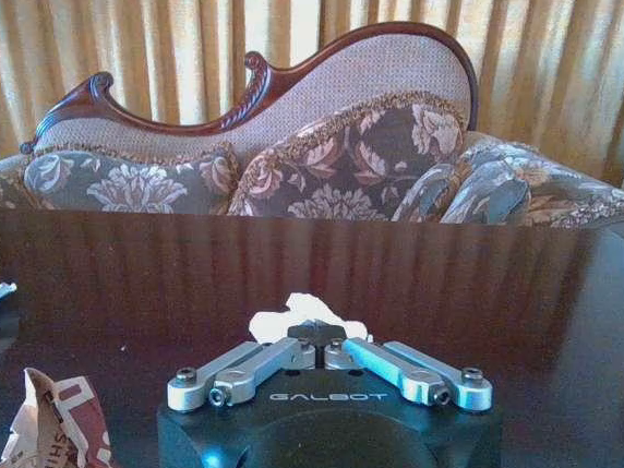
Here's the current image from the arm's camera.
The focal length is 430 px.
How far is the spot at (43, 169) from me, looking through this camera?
Roughly 4.4 feet.
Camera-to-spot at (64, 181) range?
Roughly 4.4 feet.
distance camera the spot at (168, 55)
Roughly 6.6 feet.
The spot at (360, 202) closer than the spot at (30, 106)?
Yes.
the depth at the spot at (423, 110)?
Roughly 4.3 feet.
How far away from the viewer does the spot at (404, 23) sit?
Roughly 4.9 feet.
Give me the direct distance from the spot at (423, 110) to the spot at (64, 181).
Roughly 3.8 feet.
